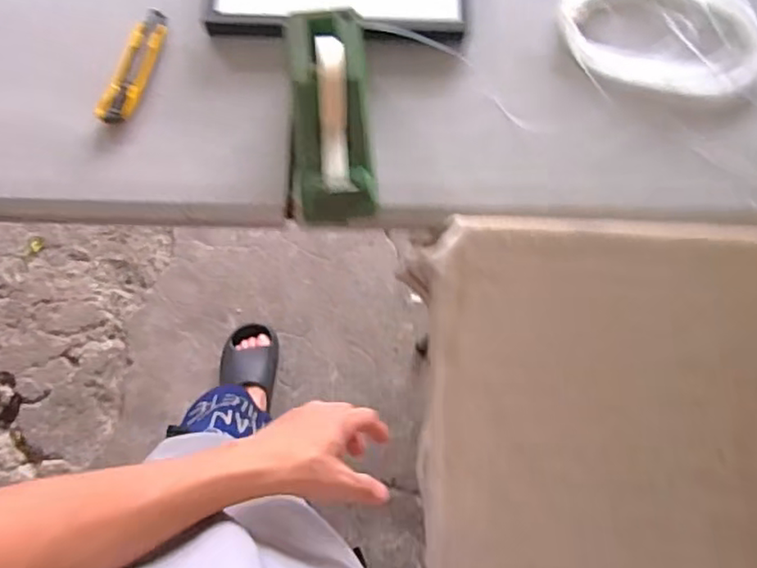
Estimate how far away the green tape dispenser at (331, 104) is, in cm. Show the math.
Opposite edges: (319, 11), (336, 225)
Physical size across the line of sight ≈ 21.6 cm
Apparent size = √((336 − 319)² + (225 − 11)²) = 215 px
Focal length ≈ 630 px
Distance = focal length × physical size ÷ apparent size = 630 × 21.6 ÷ 215 = 63.3 cm
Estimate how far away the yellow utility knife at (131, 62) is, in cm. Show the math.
Opposite edges: (161, 13), (107, 124)
Physical size across the line of sight ≈ 14.1 cm
Apparent size = √((161 − 107)² + (124 − 13)²) = 123 px
Distance = focal length × physical size ÷ apparent size = 630 × 14.1 ÷ 123 = 72.2 cm
